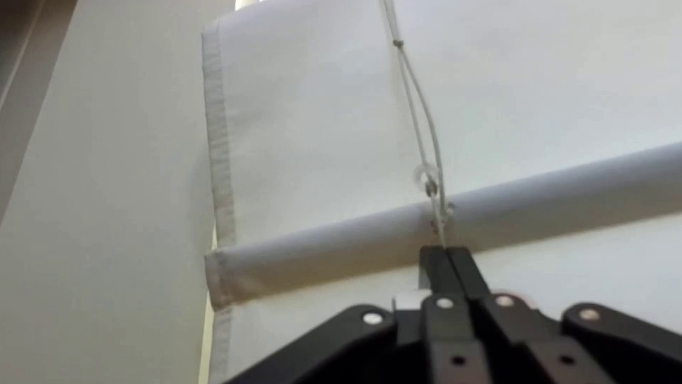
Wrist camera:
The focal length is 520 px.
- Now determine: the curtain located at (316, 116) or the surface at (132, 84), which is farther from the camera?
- The surface at (132, 84)
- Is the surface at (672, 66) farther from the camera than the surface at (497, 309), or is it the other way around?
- The surface at (672, 66)
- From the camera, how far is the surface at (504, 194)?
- 19.1 centimetres
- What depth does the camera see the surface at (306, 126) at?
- 23.2 centimetres
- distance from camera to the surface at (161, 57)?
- 34.6 centimetres
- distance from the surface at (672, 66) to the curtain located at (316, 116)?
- 14.3 centimetres
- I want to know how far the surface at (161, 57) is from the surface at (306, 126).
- 16.3 centimetres
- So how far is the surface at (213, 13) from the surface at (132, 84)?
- 7.4 centimetres
